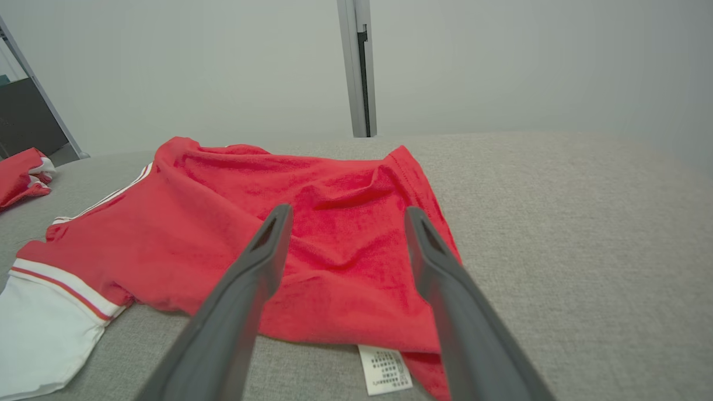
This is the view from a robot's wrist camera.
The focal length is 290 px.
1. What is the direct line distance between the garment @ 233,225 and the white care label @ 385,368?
~0.163 m
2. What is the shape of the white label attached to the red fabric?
The label is roughly rectangular.
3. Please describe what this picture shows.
A red cloth item with white sections lies on a grey fabric-like surface in front of a pale partition, with two dark gripper fingers in the foreground and another red and white item at the left edge.
